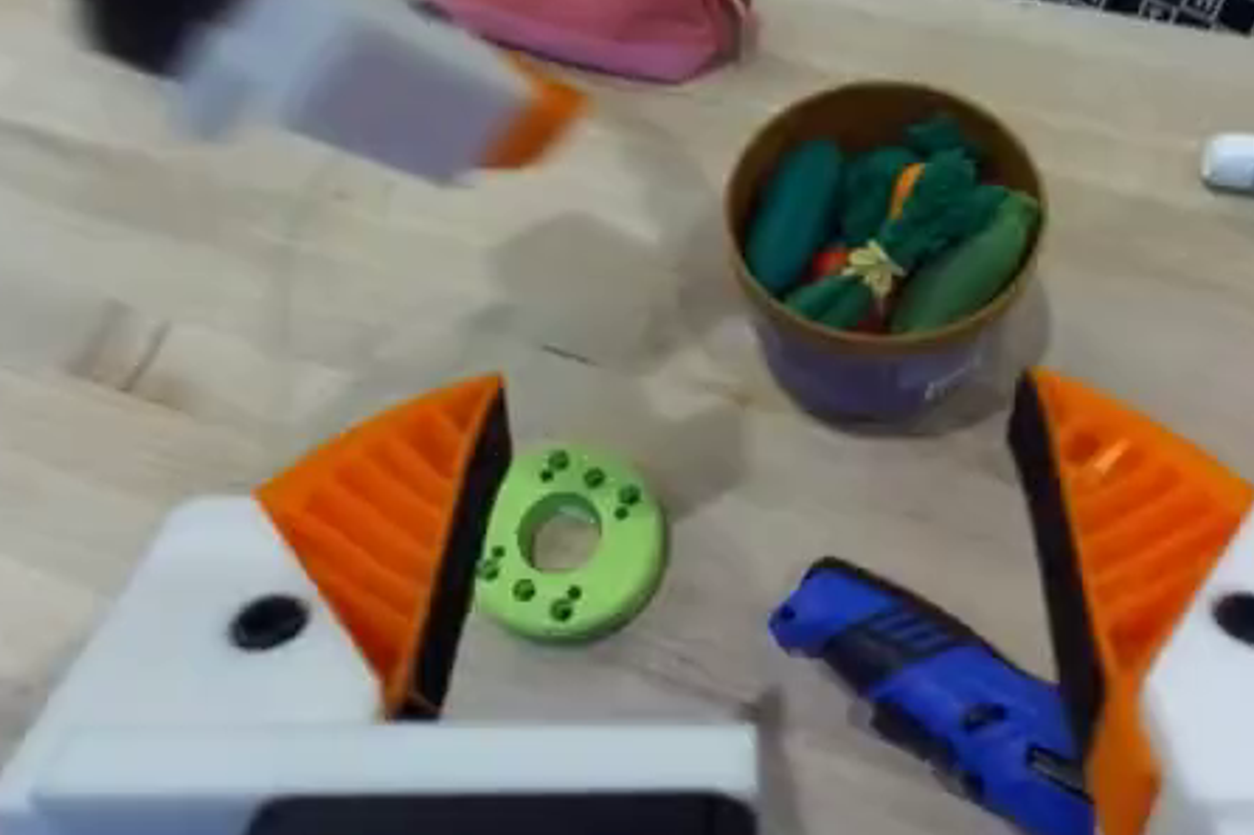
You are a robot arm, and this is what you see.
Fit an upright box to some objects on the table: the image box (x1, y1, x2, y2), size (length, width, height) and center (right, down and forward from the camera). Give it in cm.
- round cardboard bowl: [725, 82, 1049, 422]; [14.1, 13.9, 9.4]; [12.1, -6.9, 47.4] cm
- green plastic ring: [475, 444, 666, 641]; [8.6, 7.9, 2.2]; [-2.1, 5.9, 47.5] cm

